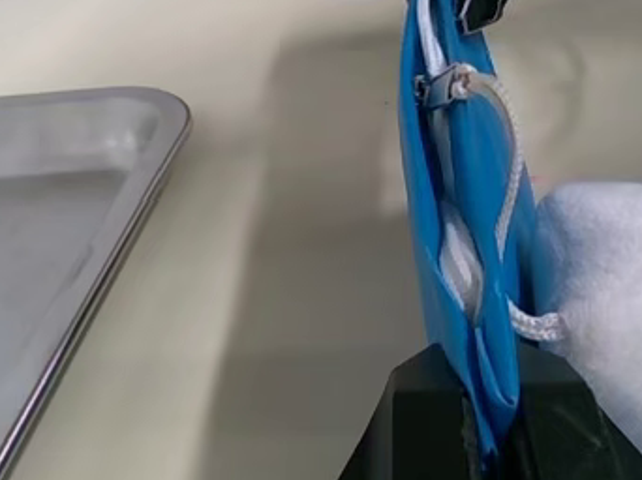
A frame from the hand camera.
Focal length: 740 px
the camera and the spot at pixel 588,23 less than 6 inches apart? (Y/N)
N
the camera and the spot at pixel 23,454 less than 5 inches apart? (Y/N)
N
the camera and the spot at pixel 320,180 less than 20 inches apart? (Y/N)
Y
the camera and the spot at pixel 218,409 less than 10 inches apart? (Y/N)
Y
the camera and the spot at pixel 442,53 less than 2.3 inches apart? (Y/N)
N
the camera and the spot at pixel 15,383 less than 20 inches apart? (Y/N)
Y
